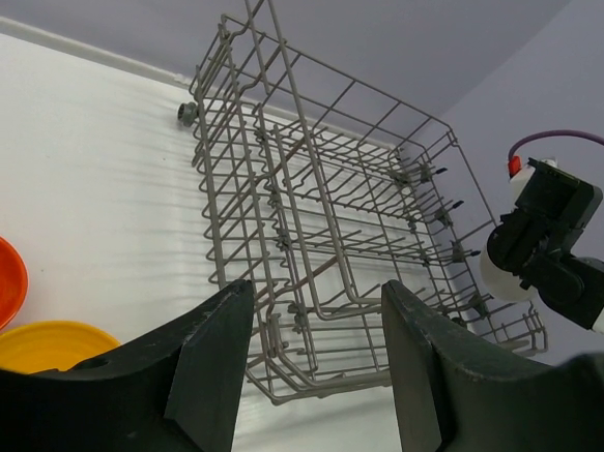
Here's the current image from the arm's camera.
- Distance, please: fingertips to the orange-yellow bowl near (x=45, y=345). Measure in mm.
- I'd put it at 290 millimetres.
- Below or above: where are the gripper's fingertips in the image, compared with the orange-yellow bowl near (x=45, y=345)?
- The gripper's fingertips appear above the orange-yellow bowl near (x=45, y=345) in the image.
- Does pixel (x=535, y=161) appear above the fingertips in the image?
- Yes.
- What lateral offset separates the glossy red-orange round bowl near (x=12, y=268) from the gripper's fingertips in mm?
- For the glossy red-orange round bowl near (x=12, y=268): 255 millimetres to the left.
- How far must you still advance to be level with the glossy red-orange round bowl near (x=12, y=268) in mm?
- Around 109 millimetres to go.
